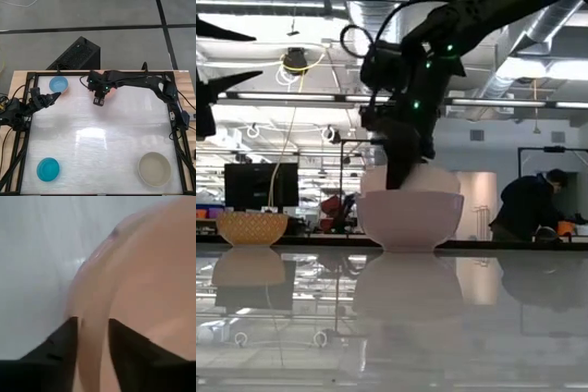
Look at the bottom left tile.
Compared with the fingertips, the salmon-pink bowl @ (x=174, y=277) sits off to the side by 66 millimetres right.
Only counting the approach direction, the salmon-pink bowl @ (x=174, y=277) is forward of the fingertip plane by 40 millimetres.
